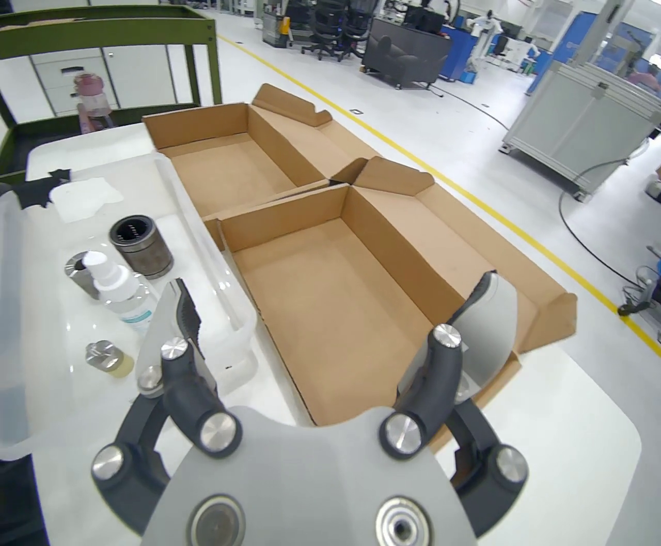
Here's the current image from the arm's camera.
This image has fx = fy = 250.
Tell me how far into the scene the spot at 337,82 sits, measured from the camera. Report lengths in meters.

2.795 meters

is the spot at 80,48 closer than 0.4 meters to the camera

no

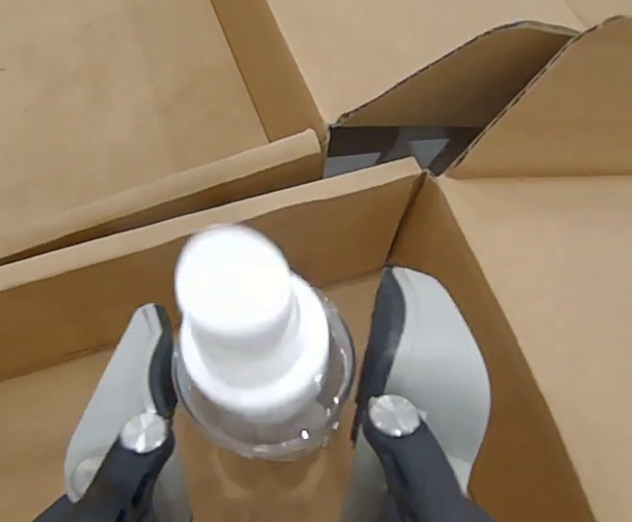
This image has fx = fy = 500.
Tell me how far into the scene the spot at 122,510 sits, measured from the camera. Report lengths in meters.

0.071 meters

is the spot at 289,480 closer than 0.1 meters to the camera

no

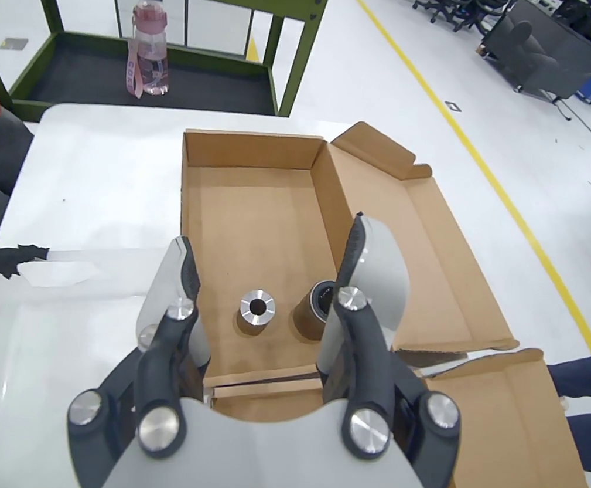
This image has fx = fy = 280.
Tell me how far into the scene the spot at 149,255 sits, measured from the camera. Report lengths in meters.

0.250 meters

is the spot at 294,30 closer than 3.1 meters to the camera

yes

